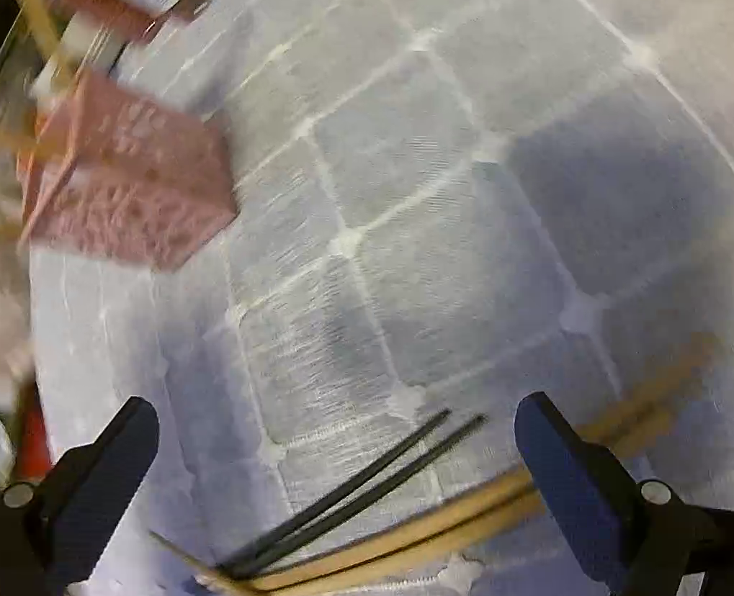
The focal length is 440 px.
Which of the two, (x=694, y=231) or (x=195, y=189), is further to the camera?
(x=195, y=189)

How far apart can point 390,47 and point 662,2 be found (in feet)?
0.428

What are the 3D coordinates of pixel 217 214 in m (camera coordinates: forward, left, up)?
(0.222, 0.078, 0.044)

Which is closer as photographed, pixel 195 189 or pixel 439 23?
pixel 439 23

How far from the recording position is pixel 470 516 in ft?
0.449

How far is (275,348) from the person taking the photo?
0.657 ft

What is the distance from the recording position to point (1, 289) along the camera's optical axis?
21.67 inches

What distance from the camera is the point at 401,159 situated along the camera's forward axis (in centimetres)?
17.8

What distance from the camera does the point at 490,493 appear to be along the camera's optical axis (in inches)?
5.31

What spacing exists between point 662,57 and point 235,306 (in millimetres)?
224

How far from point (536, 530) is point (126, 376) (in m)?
0.265

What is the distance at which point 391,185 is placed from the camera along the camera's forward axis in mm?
179

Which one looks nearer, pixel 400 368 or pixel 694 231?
pixel 694 231

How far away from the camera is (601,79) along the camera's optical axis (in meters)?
0.134

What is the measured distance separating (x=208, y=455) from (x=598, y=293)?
7.83 inches

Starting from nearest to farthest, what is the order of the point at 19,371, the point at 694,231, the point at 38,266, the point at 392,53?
the point at 694,231 < the point at 392,53 < the point at 38,266 < the point at 19,371

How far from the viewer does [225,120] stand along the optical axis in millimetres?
250

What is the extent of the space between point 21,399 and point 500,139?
3.468 feet

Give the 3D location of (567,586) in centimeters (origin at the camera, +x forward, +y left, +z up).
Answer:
(11.4, -6.8, -9.7)

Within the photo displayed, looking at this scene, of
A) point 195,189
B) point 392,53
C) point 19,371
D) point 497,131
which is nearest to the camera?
point 497,131

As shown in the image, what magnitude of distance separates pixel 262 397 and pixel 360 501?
6.8cm

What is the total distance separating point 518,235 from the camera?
0.148 meters

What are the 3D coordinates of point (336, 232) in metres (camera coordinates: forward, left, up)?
(0.191, 0.013, 0.028)
